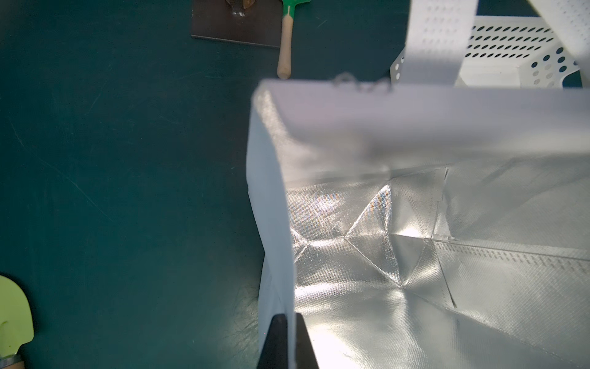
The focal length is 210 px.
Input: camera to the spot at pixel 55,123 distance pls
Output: 11.3 inches
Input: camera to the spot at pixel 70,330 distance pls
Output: 10.7 inches
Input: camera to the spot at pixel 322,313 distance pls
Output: 11.4 inches
